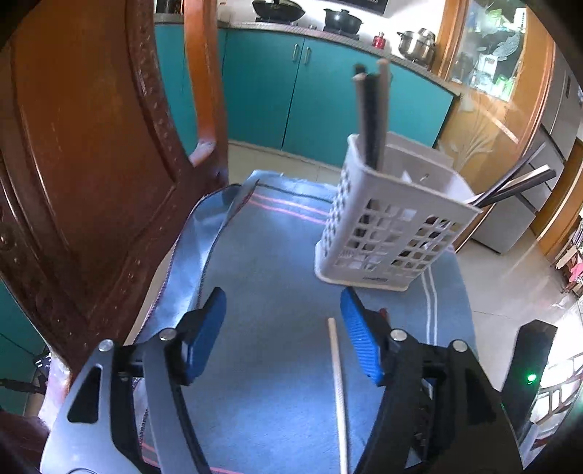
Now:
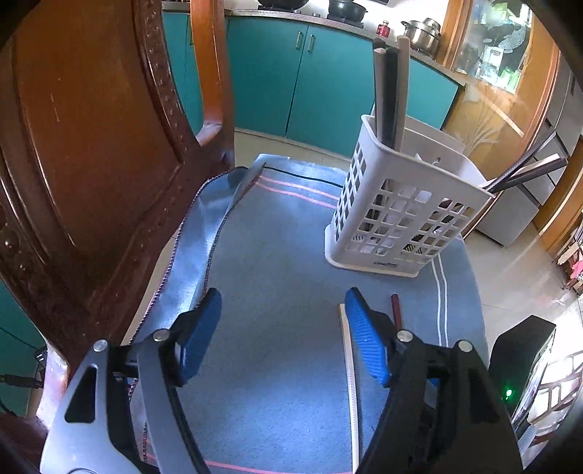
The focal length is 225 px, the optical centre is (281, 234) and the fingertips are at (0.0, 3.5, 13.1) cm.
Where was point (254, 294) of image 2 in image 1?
[248, 307]
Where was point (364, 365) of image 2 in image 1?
[358, 365]
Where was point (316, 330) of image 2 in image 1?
[306, 342]
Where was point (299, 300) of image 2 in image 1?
[289, 314]
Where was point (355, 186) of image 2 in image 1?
[342, 206]
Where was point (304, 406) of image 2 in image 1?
[293, 414]
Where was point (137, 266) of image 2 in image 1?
[134, 281]
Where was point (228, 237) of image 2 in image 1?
[222, 253]
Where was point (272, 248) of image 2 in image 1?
[264, 263]
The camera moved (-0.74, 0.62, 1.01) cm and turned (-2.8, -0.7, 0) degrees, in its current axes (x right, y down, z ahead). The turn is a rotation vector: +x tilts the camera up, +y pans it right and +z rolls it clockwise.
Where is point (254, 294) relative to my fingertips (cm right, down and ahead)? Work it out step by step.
Same point in image 1: (248, 307)
Lens distortion: small
Without the rotation = (248, 307) rotated by (2.8, 0.7, 0) degrees = (251, 295)
Disparity in x = 251 − 254 = -3 px, too small to triangulate
Estimated depth ≈ 21.0 cm
Right of the camera ≈ -2.6 cm
Down from the camera ≈ 5.8 cm
From the fingertips = (right, down, depth) − fingertips = (-2.6, 5.8, 21.0) − (0.0, 3.5, 13.1) = (-2.6, 2.3, 7.9) cm
Between the fingers? no
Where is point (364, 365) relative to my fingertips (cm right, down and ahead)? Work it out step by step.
Same point in image 1: (358, 365)
Lens distortion: too large to triangulate
Estimated depth ≈ 18.0 cm
Right of the camera ≈ 8.0 cm
Down from the camera ≈ 12.6 cm
From the fingertips = (right, down, depth) − fingertips = (8.0, 12.6, 18.0) − (0.0, 3.5, 13.1) = (8.0, 9.1, 4.9) cm
Between the fingers? no
